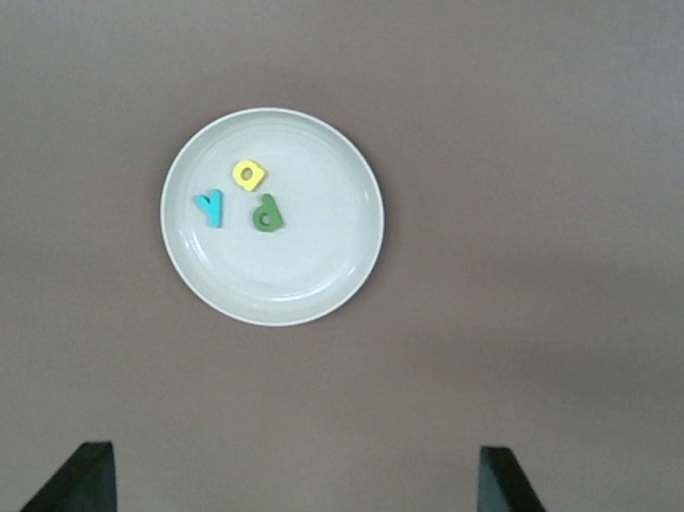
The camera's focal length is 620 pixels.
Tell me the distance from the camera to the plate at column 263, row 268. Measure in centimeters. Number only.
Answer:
58.3
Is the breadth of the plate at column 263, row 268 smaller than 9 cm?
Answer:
no
